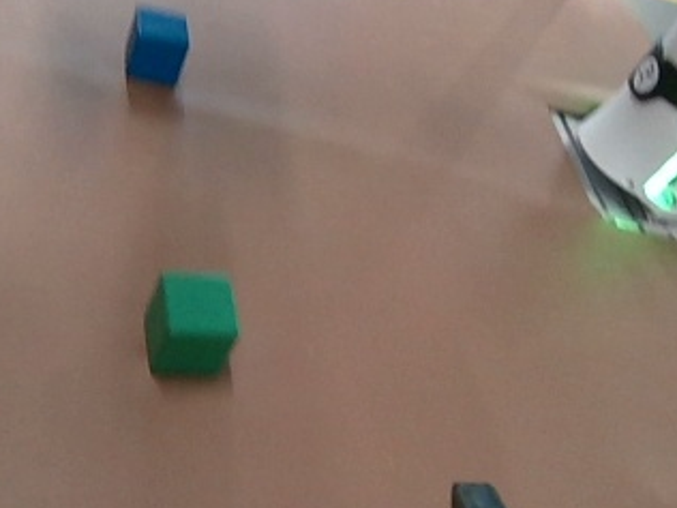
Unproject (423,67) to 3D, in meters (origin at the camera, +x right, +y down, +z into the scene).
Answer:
(0.102, -0.227, 1.010)

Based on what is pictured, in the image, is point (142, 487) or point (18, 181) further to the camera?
point (18, 181)

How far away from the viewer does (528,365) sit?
72.1cm

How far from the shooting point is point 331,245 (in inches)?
28.38

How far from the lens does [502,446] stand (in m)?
0.646

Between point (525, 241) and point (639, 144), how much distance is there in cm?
21.3

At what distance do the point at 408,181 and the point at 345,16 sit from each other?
0.979 feet

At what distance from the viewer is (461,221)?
0.823 meters

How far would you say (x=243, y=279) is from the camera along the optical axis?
65.3 cm

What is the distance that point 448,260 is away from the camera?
77.3 cm

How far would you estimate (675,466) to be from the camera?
2.332 ft

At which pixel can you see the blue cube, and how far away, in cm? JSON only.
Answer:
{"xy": [159, 48], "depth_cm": 75.1}

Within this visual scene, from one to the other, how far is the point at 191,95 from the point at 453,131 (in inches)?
12.05

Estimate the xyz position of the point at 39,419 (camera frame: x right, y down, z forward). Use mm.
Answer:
(-184, 101, 504)

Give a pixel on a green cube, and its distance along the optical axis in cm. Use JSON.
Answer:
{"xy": [191, 324], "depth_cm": 54.3}

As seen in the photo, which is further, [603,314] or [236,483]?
[603,314]

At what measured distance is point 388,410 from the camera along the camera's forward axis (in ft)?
2.052

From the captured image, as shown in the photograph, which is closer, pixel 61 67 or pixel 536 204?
pixel 61 67

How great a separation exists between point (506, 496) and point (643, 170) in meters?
0.483
